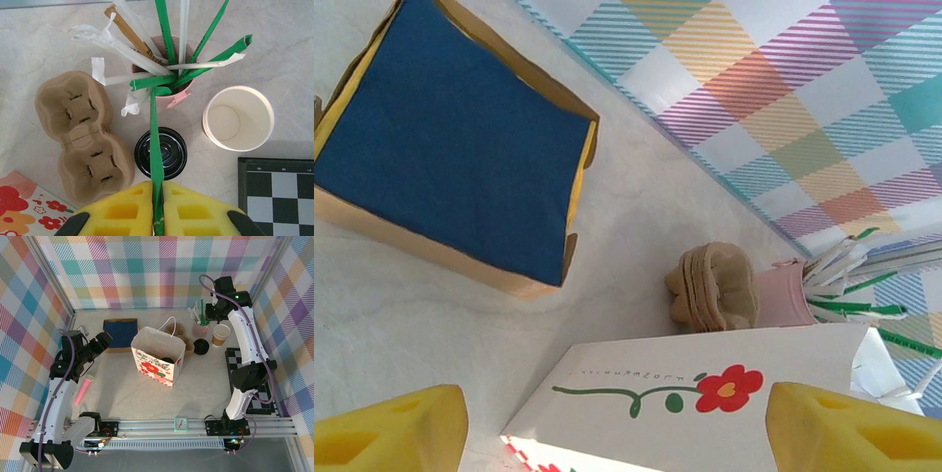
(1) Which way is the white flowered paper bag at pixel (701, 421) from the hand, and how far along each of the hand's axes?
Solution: 1.8 inches right, then 4.1 inches down, then 3.4 inches forward.
